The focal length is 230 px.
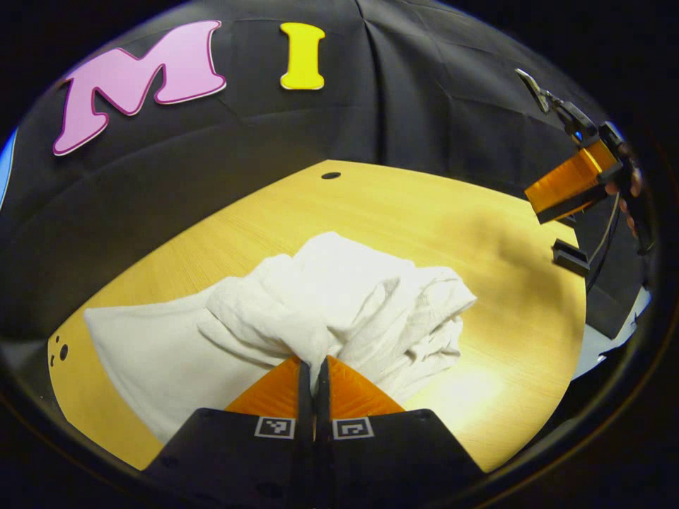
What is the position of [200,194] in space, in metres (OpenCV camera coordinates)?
(-0.312, -0.160, 0.429)

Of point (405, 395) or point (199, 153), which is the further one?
point (199, 153)

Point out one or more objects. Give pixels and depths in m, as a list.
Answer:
- yellow wooden table (500, 283): 0.231 m

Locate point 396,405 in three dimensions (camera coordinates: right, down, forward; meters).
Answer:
(0.028, 0.075, 0.077)

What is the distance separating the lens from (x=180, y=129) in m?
0.30

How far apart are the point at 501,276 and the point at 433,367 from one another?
0.570 ft

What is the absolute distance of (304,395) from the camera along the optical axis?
8.5 centimetres

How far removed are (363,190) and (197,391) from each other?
0.49 m

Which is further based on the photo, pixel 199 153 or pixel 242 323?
pixel 199 153

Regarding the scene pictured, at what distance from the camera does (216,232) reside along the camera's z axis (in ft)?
1.35

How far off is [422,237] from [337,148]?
22.19 inches

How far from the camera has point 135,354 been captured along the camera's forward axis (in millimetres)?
146

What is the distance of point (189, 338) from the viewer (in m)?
0.17

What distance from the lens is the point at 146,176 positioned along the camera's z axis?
0.30m

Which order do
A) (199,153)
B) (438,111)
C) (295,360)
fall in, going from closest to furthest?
(295,360) → (199,153) → (438,111)

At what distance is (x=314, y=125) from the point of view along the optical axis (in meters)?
0.58

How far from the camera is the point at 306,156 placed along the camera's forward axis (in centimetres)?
63.0

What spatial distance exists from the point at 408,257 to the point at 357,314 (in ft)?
0.47
